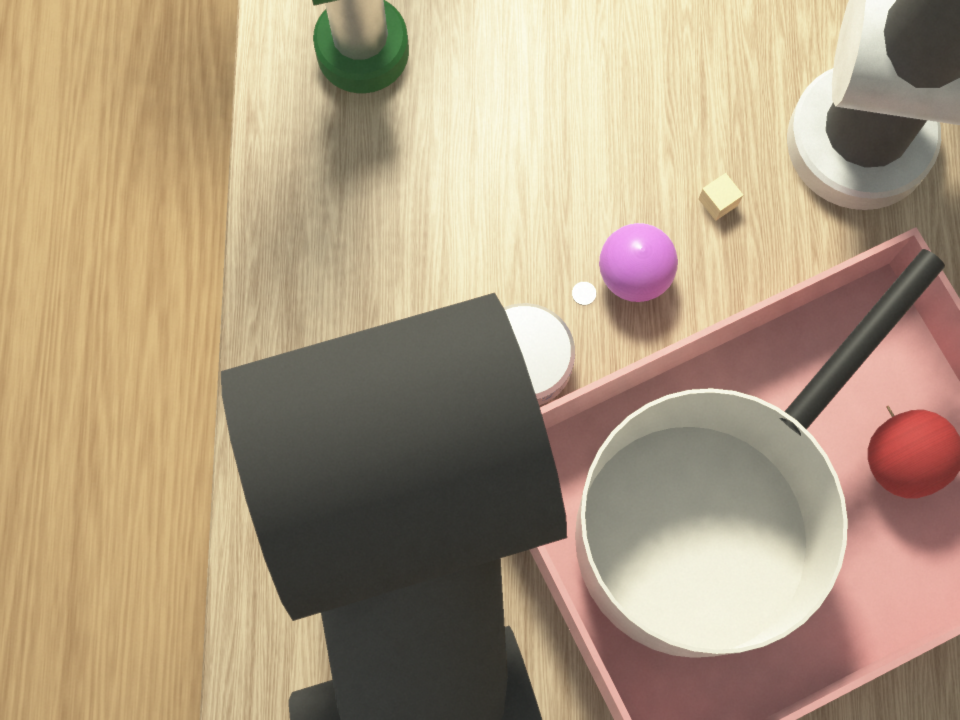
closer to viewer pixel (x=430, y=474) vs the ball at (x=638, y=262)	pixel (x=430, y=474)
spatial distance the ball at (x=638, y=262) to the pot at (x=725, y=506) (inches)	8.5
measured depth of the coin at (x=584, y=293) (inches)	47.7
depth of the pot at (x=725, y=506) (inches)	45.6
